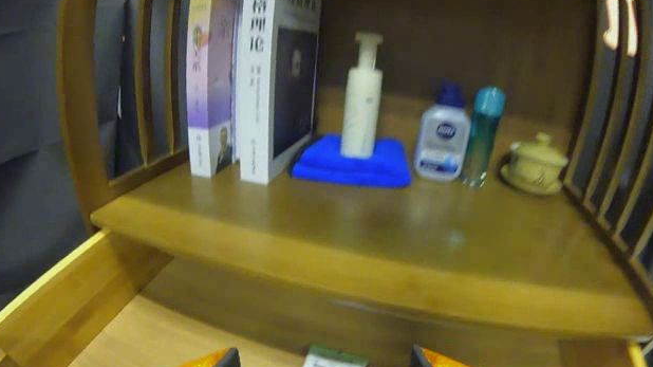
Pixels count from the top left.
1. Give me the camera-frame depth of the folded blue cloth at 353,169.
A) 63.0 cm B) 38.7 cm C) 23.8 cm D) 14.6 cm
B
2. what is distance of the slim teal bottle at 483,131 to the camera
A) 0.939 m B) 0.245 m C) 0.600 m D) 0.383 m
D
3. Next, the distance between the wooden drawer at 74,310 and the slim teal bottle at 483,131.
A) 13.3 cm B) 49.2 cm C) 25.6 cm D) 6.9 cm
B
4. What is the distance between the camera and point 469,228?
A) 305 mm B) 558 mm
A
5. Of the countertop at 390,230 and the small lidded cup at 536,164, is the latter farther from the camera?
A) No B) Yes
B
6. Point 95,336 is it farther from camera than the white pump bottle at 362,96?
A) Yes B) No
B
